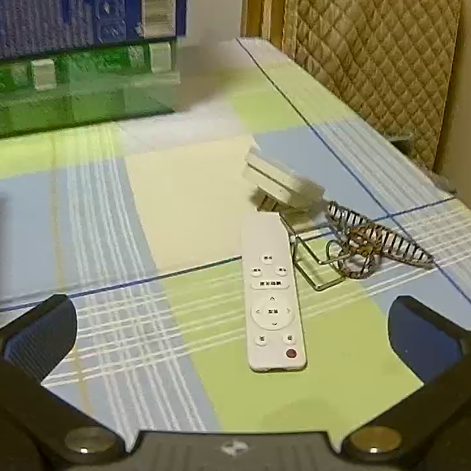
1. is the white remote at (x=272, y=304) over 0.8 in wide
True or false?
True
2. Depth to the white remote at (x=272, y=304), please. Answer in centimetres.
34.3 cm
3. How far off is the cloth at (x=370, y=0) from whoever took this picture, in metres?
0.779 m
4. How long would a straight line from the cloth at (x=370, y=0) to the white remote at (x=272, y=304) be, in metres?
0.626 m
